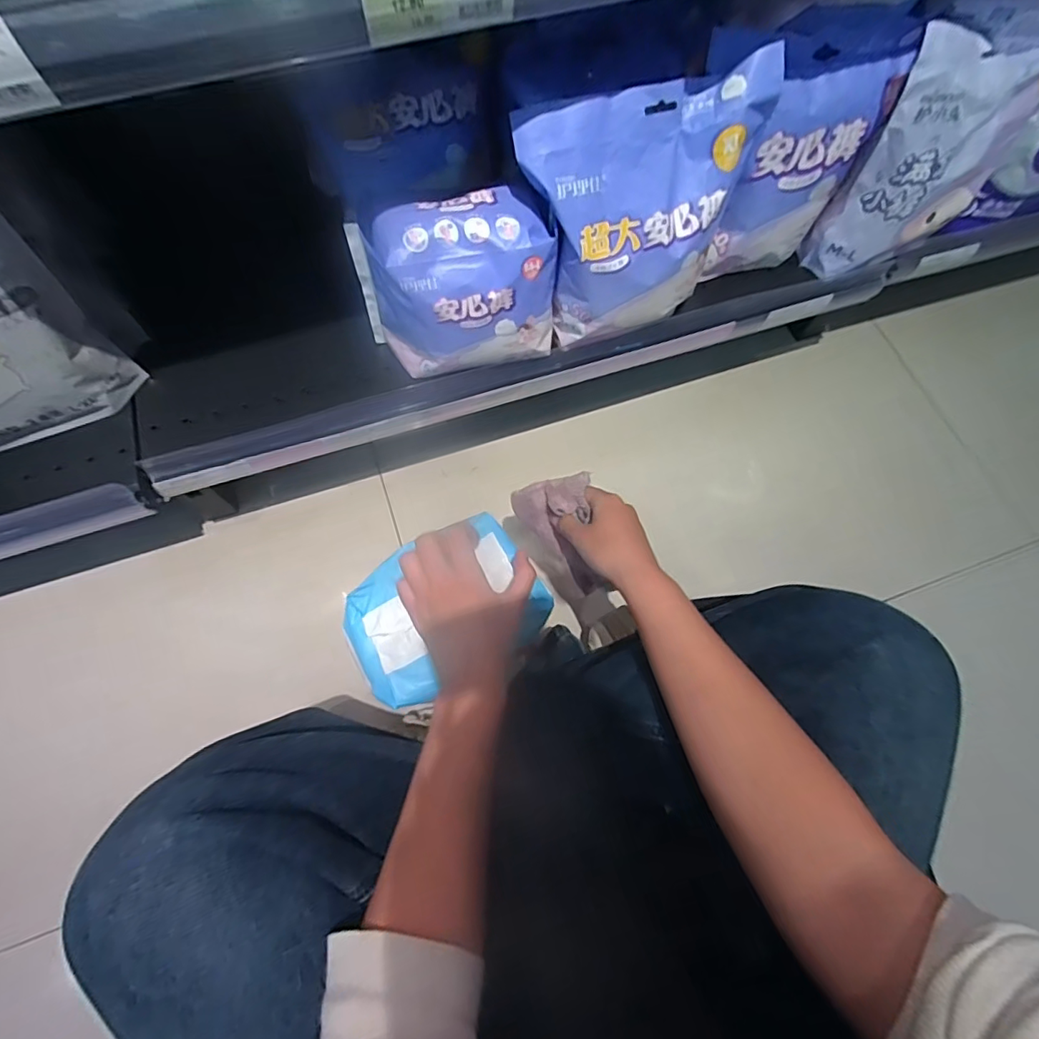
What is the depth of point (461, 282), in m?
0.45
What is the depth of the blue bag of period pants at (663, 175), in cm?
48.9
